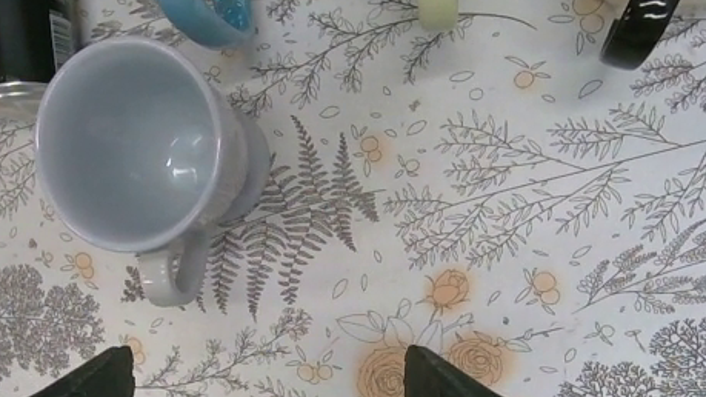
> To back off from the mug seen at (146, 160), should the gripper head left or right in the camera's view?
right
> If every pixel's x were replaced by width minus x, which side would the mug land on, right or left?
right
